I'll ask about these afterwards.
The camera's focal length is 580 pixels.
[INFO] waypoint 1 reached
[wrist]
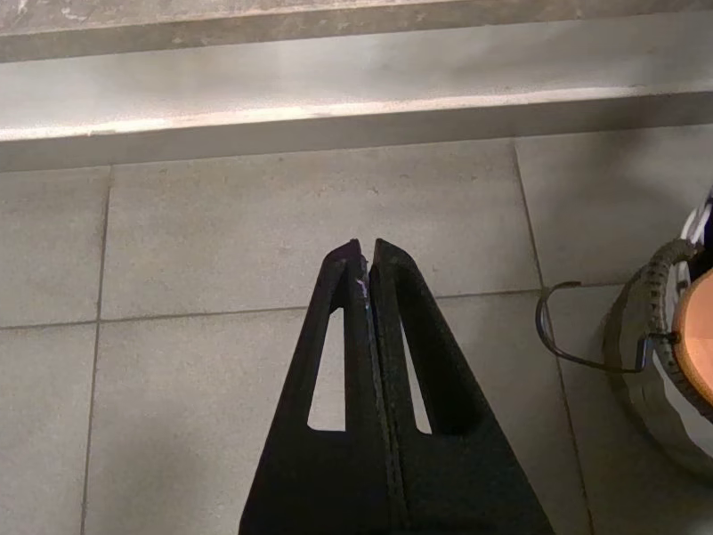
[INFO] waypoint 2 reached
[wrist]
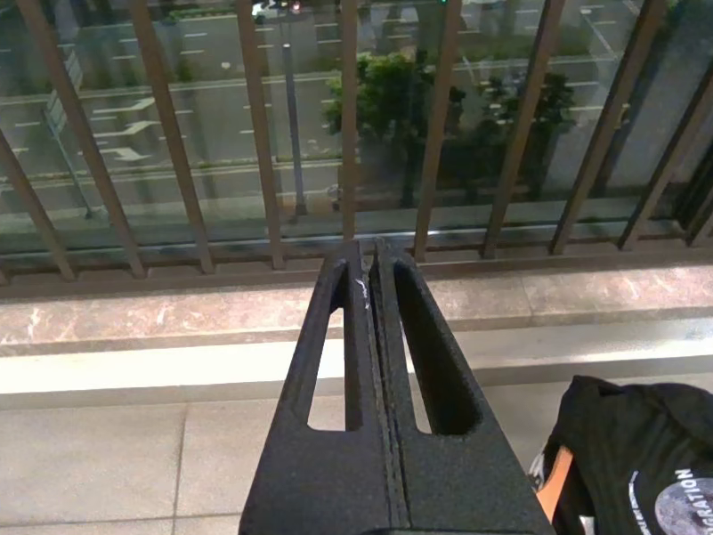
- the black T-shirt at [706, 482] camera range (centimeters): 82
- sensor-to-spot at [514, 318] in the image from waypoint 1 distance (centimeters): 76
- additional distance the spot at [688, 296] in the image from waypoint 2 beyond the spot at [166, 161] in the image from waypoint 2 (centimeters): 21
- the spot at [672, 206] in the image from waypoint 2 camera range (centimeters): 110
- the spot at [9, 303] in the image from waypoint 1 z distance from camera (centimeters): 74
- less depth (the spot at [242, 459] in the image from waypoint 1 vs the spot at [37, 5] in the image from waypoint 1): spot at [37, 5] in the image from waypoint 1
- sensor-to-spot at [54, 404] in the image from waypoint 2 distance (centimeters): 116
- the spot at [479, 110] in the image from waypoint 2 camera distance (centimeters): 86
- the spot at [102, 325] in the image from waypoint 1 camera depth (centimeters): 74
